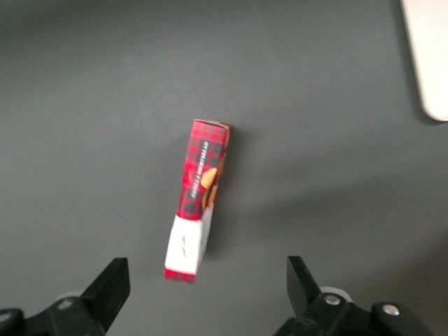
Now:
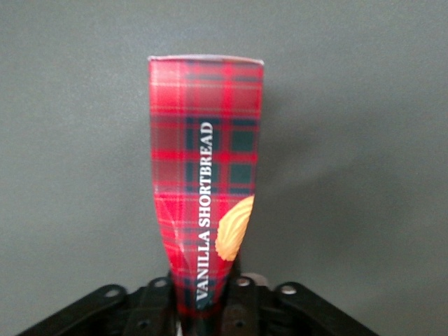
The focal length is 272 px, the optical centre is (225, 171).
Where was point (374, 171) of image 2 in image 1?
[294, 173]
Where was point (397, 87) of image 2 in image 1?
[306, 134]
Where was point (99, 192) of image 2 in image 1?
[160, 169]
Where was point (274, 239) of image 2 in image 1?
[242, 202]
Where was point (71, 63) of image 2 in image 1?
[157, 109]
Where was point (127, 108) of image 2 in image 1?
[179, 131]
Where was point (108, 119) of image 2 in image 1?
[170, 135]
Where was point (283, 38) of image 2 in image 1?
[253, 107]
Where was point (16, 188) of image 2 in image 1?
[121, 163]
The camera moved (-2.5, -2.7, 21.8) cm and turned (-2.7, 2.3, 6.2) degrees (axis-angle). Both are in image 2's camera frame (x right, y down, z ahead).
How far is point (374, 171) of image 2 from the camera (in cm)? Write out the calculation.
Same point in image 1: (294, 173)
Lens distortion: small
With the camera's turn undone = (294, 173) rotated by (2.7, -2.3, -6.2) degrees = (282, 153)
Disparity in x = 282 - 374 = -92 px
Pixels from centre = 282 - 225 = 57 px
Depth = (focal length * move right - pixels from centre * move ahead) / disparity = (272 * (-2.5) - 57 * 21.8) / (-92) = (-680 - 1242.6) / (-92) = -1922.6 / (-92) = 20.9 cm
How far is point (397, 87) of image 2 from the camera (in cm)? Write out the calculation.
Same point in image 1: (306, 134)
Lens distortion: small
With the camera's turn undone = (306, 134) rotated by (2.7, -2.3, -6.2) degrees = (290, 113)
Disparity in x = 290 - 397 = -107 px
Pixels from centre = 290 - 225 = 65 px
Depth = (focal length * move right - pixels from centre * move ahead) / disparity = (272 * (-2.5) - 65 * 21.8) / (-107) = (-680 - 1417) / (-107) = -2097 / (-107) = 19.6 cm
